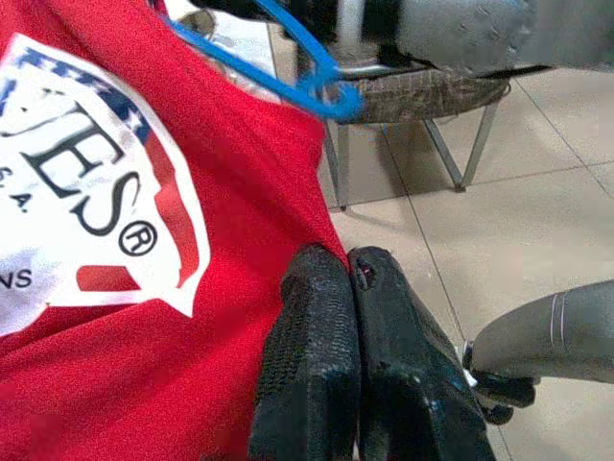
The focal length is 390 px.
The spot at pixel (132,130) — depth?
15.9 centimeters.
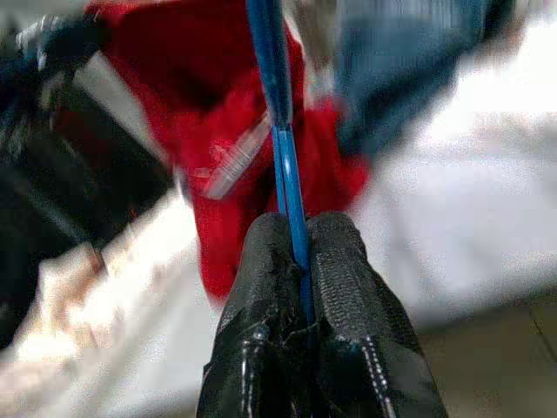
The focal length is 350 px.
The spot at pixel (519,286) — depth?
17.0 centimeters.
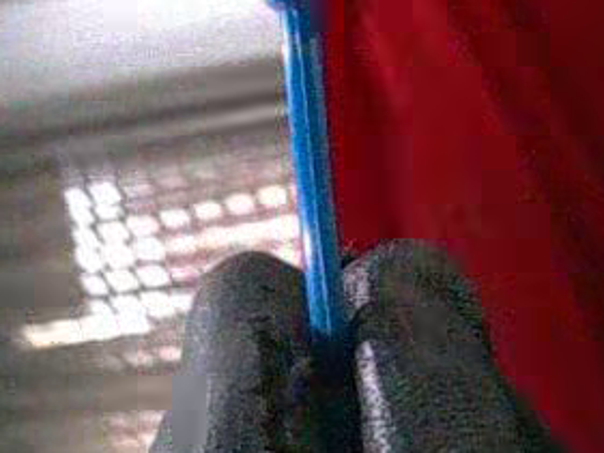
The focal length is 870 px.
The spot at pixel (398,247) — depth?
8.7 centimeters.
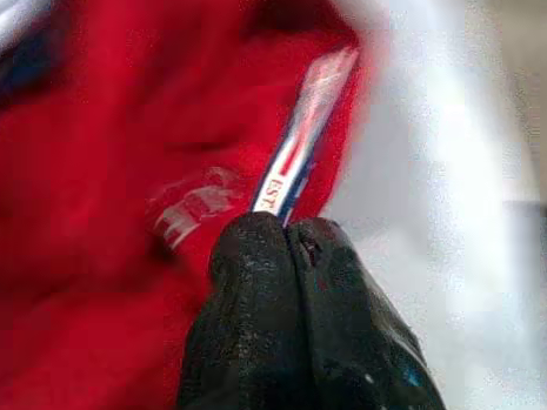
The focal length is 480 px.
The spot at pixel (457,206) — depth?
17.5 centimeters.
